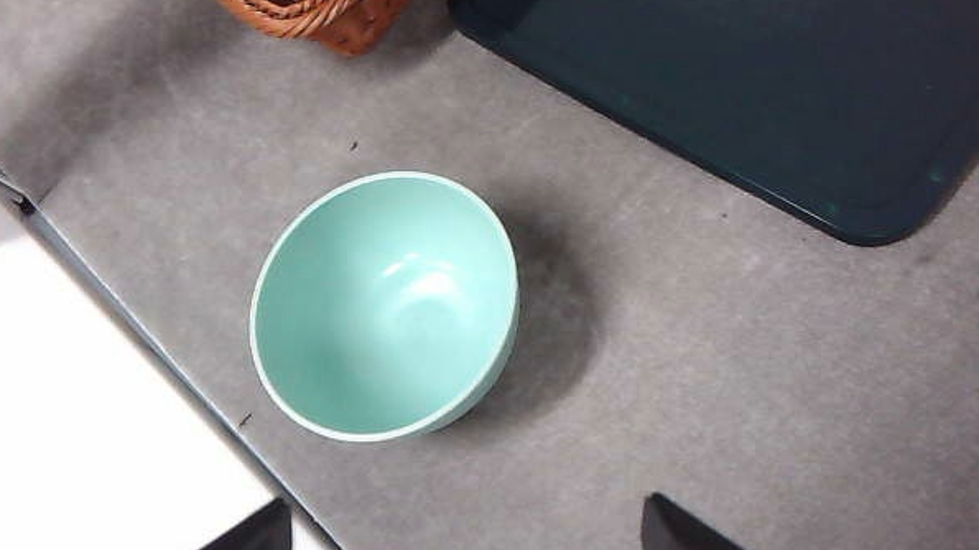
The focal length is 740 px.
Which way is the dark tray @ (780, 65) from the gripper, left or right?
Right, judging by the image.
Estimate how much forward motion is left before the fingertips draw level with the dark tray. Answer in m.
About 0.258 metres along the axis.
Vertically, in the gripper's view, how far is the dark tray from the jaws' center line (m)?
0.067 metres up in the wrist view.
